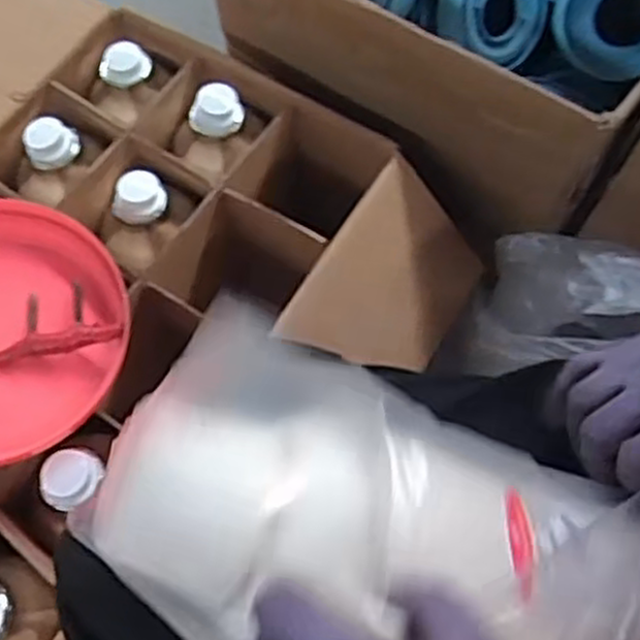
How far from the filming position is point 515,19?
3.022 feet

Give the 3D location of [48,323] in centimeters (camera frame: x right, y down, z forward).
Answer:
(-23.8, 0.3, 69.1)

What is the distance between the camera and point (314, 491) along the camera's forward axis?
0.382 m

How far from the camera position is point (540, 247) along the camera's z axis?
0.749 m

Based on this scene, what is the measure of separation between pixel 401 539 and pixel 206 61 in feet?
1.948

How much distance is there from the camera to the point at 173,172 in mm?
785

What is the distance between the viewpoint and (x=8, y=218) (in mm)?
694

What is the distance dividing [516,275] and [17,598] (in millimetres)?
514

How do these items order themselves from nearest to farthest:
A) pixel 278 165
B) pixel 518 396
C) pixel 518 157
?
pixel 518 396 < pixel 518 157 < pixel 278 165

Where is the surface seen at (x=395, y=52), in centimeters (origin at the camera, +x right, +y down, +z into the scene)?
(6.8, -24.4, 72.6)

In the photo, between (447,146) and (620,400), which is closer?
(620,400)

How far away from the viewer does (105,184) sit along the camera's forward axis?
794mm

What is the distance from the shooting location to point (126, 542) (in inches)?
14.34

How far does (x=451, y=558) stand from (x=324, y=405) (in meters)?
0.089

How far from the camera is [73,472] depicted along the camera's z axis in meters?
0.649

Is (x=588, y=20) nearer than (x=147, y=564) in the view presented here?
No

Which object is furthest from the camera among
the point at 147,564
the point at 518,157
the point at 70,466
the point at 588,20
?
the point at 588,20

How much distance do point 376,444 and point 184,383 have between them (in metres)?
0.096

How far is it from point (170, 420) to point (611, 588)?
8.69 inches

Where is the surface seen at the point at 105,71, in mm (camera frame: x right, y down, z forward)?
(-222, -257, 805)

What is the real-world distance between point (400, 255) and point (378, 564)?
45.2 cm

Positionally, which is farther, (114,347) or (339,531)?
(114,347)

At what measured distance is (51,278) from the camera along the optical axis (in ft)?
2.325
